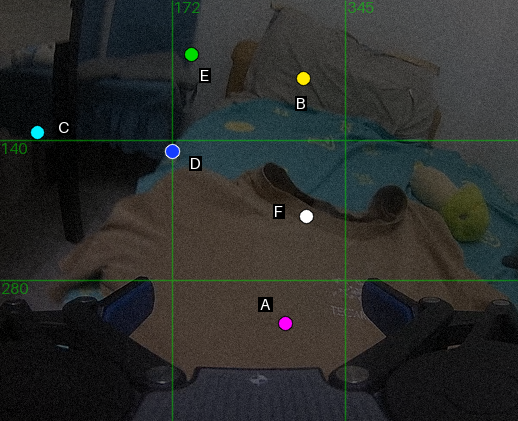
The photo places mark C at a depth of 86.4 centimetres.
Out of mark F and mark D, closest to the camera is mark F.
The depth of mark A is 28.5 centimetres.
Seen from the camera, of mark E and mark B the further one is mark E.
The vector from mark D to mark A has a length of 44.6 centimetres.
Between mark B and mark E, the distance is 50.2 centimetres.
